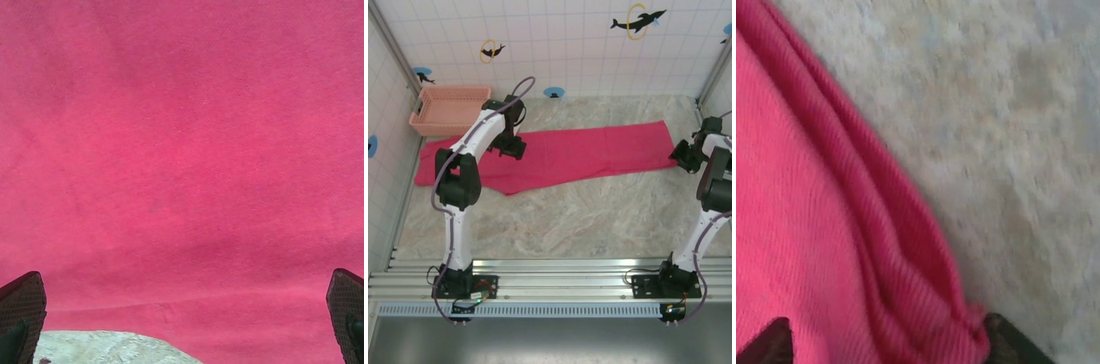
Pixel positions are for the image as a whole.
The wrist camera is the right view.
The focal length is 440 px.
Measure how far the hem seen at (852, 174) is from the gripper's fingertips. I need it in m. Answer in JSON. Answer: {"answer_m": 0.037}
